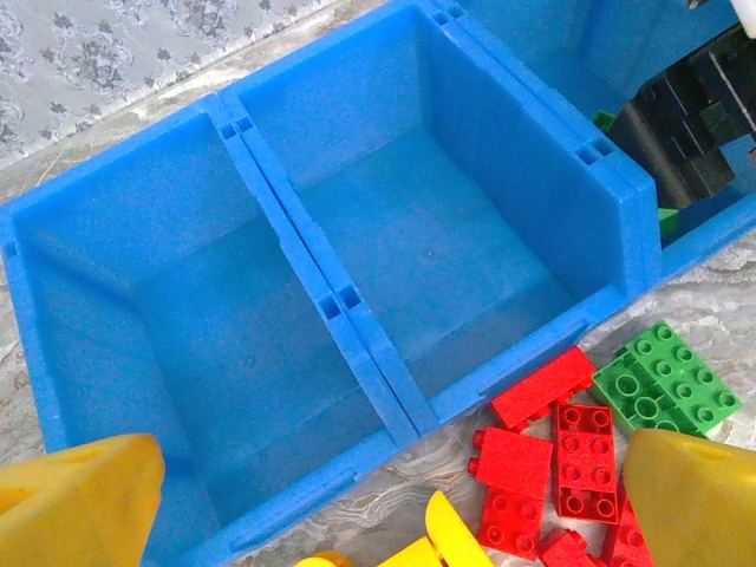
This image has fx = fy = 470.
Looking at the picture, would you say the red lego @ (565, 377) is left or right of the bright blue three-compartment plastic tray @ (313, 266)?
Right
Picture the gripper moving 30 centimeters forward the way it points: would its fingertips end up short of the red lego @ (565, 377)? Reply YES or NO.
NO
If the robot picked up the red lego @ (565, 377) and carried it over to the bright blue three-compartment plastic tray @ (313, 266), would it move up or down in the image?
Up
